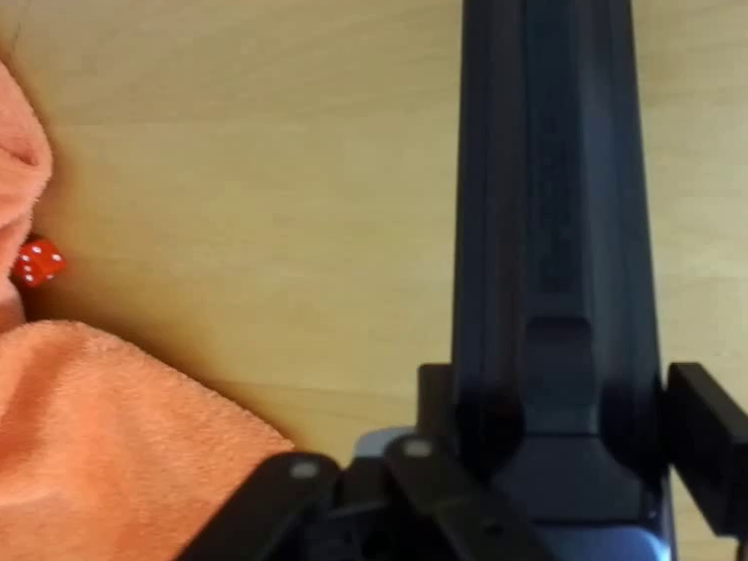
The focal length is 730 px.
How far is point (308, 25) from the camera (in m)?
0.275
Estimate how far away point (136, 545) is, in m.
0.373
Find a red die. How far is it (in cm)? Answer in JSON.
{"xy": [38, 264], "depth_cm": 34.7}
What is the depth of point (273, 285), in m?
0.327
